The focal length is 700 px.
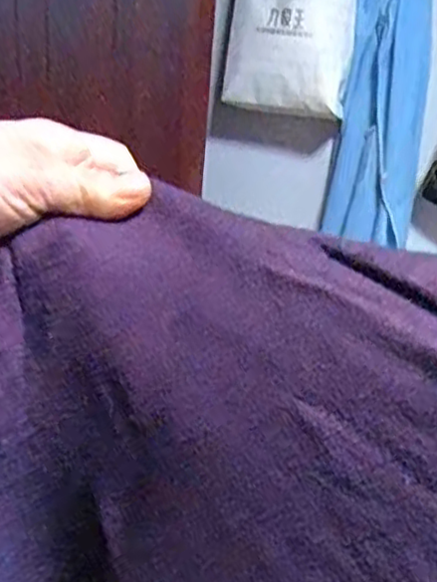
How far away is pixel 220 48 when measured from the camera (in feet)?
5.473

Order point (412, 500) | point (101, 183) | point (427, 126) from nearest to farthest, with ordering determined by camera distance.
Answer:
1. point (412, 500)
2. point (101, 183)
3. point (427, 126)

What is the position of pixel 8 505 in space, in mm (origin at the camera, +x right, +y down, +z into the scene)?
(-96, 98, 315)

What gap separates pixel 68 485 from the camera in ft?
1.062

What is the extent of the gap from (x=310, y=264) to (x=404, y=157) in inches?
54.82

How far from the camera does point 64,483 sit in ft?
1.059

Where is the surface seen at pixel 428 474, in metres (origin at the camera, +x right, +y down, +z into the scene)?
(0.079, 0.069, 0.257)

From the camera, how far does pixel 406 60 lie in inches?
61.09

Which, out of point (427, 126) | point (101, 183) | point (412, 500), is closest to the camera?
point (412, 500)

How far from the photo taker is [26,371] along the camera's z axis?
1.003ft

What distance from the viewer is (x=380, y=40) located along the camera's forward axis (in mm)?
1546

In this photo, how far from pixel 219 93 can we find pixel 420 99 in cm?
44.7

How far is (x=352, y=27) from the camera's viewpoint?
1.538 m

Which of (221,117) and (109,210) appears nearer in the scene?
(109,210)

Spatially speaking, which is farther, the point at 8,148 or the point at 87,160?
the point at 87,160

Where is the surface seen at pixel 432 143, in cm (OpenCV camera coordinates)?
(47.2, -32.0, 158.7)

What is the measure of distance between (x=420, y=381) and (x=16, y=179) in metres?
0.172

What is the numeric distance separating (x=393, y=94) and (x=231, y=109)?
355mm

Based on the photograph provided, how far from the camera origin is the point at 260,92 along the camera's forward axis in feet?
5.179

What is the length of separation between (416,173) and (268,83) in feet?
1.254

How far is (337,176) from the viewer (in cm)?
164.4

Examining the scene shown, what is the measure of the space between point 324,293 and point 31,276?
12.3 cm
